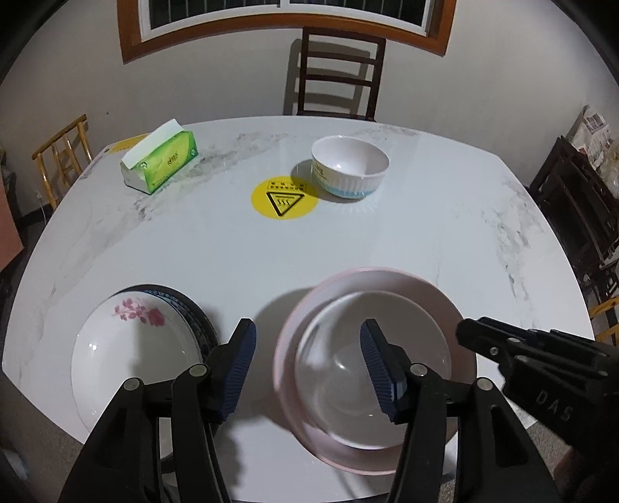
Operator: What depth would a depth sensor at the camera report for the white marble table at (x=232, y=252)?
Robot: Close to 28.2 cm.
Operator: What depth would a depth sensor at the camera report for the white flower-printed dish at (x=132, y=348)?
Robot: Close to 19.0 cm.
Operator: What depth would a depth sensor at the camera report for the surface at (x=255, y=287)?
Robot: Close to 25.6 cm.
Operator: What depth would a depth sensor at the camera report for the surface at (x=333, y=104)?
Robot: Close to 96.8 cm.
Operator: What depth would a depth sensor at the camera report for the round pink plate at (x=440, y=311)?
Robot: Close to 17.0 cm.
